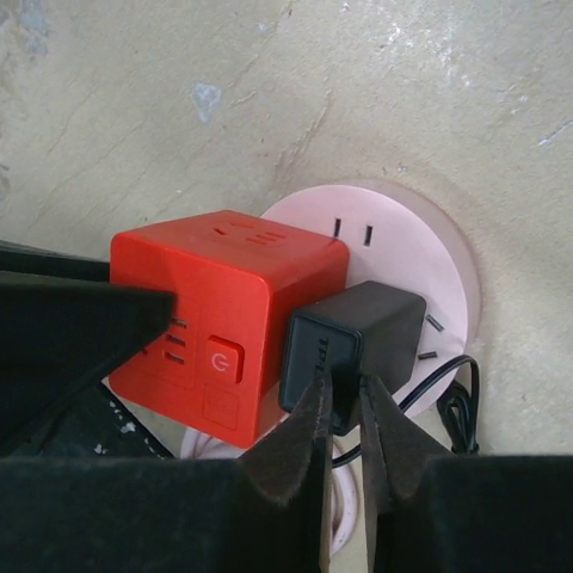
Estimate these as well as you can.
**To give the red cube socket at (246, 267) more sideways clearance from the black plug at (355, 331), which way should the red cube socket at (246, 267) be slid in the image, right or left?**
Left

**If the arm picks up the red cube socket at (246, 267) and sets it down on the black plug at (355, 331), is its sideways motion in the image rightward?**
Yes

